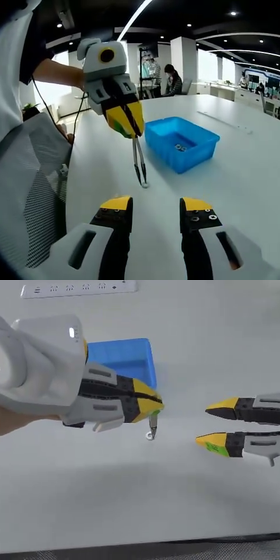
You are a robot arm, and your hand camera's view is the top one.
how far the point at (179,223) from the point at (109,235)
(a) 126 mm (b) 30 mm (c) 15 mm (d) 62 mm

a

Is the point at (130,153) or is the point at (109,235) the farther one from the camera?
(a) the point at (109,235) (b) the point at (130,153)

b

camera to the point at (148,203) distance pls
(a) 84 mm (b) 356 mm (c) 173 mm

c

